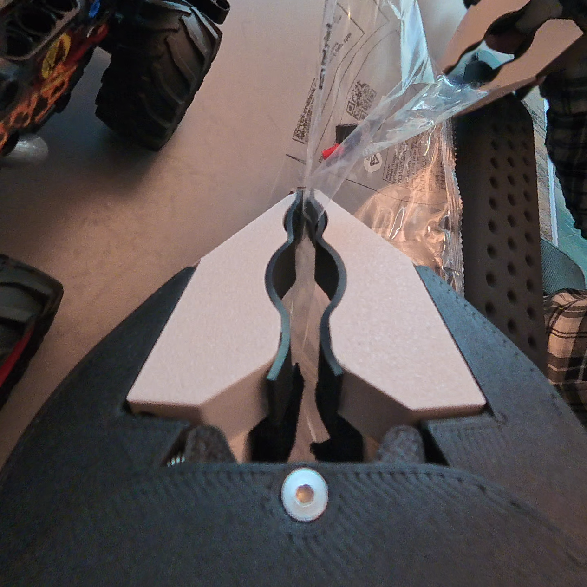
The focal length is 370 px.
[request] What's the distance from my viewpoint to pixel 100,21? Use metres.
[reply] About 0.085 m from the camera.
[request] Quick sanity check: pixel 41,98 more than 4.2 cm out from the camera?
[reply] Yep.
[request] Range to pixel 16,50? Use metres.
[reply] 0.067 m.
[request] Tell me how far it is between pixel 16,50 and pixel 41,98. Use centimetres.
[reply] Roughly 1.4 cm in a straight line.
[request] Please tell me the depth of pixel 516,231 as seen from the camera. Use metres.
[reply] Depth: 0.271 m.
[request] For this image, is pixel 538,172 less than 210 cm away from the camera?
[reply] Yep.
